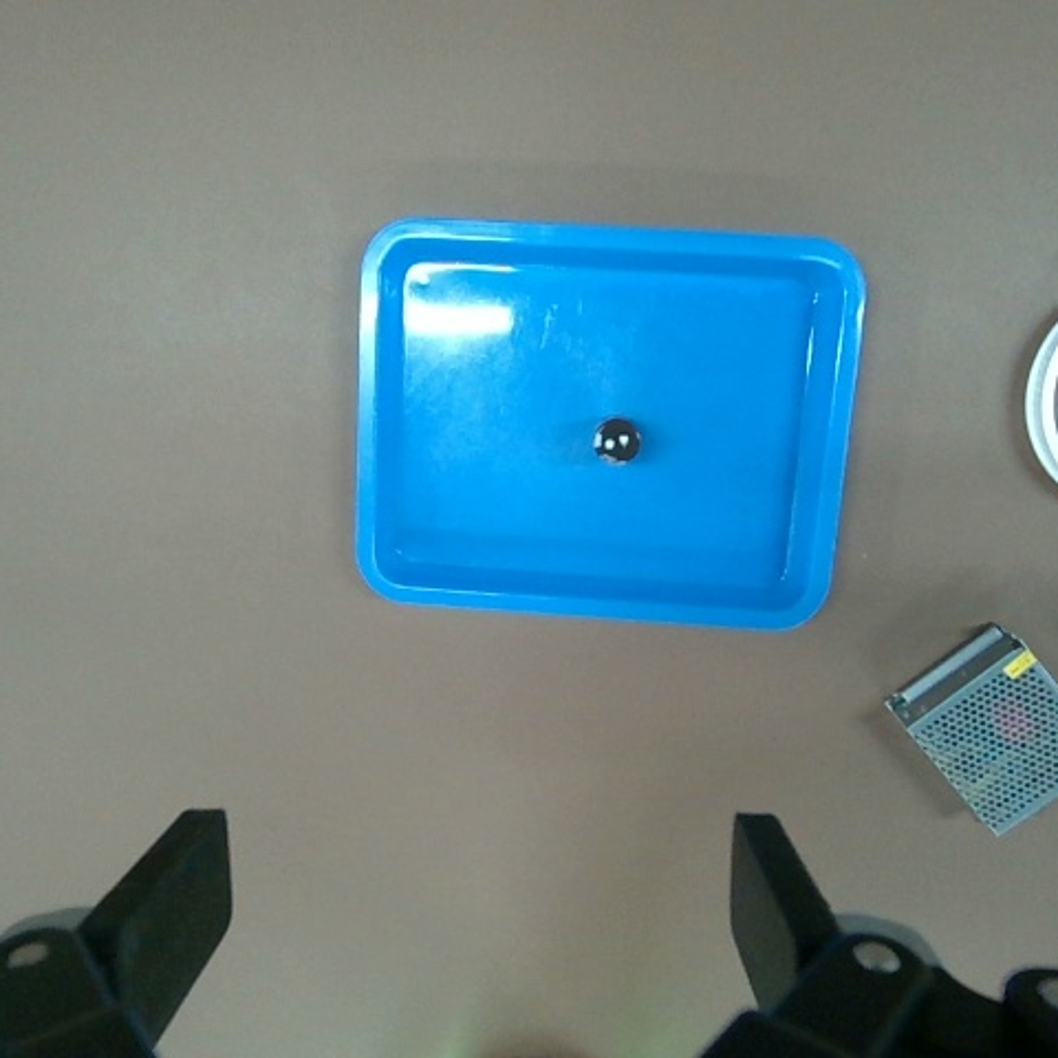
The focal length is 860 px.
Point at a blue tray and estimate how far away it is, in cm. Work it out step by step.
Position in the image: (510, 336)
Opposite edges: (360, 407), (846, 437)
Size in pixels = √((846 - 360)² + (437 - 407)²) = 487 px
Real size ≈ 33.4 cm
Depth = focal length × real size / size in pixels = 860 × 33.4 / 487 = 59.0 cm
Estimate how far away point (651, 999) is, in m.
0.701
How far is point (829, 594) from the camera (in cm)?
62.5
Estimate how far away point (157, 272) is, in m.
0.609
